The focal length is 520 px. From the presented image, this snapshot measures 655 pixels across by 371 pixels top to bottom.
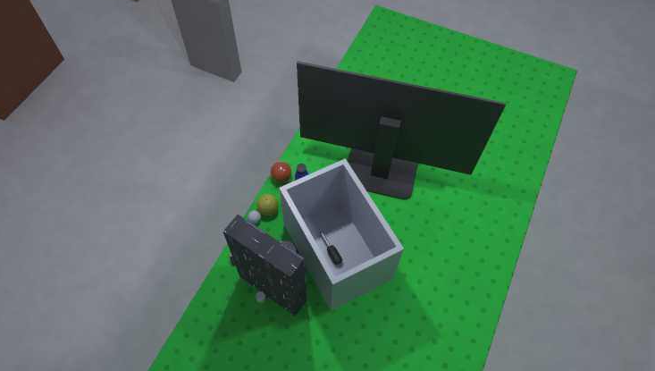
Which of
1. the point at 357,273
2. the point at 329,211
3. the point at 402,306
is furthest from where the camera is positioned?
the point at 329,211

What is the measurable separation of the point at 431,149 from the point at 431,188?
181 mm

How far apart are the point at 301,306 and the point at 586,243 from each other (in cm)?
159.8

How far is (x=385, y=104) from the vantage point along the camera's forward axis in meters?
1.369

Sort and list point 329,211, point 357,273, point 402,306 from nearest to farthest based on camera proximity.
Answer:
1. point 357,273
2. point 402,306
3. point 329,211

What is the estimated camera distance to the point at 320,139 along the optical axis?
1.583m

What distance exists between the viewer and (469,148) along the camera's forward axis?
1440 mm

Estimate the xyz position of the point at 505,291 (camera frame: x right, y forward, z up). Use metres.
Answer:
(0.498, 1.464, -0.298)

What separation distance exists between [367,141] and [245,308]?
594 mm

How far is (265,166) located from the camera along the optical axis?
8.474 ft

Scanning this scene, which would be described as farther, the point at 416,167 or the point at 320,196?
the point at 416,167

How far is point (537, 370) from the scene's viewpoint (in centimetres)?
211.6

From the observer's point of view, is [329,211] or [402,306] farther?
[329,211]

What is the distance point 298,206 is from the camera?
147.9 cm

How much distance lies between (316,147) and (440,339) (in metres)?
0.701

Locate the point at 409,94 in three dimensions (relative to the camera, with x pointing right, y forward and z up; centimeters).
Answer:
(20.8, 131.4, 23.0)

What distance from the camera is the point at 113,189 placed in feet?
8.206

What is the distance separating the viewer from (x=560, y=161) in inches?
103.43

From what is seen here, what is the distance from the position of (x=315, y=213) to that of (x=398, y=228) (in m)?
0.251

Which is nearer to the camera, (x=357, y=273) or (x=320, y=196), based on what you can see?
(x=357, y=273)

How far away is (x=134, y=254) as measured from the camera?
2335 millimetres

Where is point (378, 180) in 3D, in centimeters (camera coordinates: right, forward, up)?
(16.0, 162.8, 1.7)

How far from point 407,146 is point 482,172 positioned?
1.031ft
